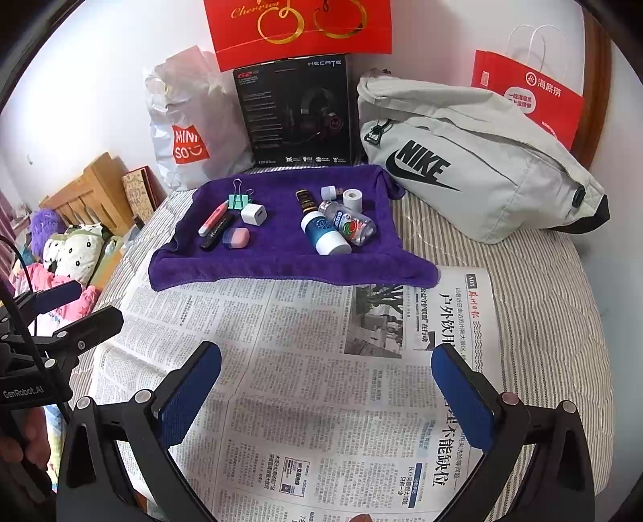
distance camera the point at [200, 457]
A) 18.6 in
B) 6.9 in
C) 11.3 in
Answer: B) 6.9 in
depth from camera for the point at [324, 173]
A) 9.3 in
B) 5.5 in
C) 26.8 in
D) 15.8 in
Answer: D) 15.8 in
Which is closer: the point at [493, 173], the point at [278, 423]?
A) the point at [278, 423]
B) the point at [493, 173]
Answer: A) the point at [278, 423]
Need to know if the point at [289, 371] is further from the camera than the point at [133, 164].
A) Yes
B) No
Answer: B) No
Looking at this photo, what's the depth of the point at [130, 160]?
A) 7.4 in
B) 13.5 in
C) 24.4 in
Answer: C) 24.4 in
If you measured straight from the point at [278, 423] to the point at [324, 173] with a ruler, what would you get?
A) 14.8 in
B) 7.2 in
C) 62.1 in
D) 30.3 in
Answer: A) 14.8 in
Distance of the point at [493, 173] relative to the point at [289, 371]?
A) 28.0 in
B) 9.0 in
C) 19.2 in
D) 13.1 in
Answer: D) 13.1 in
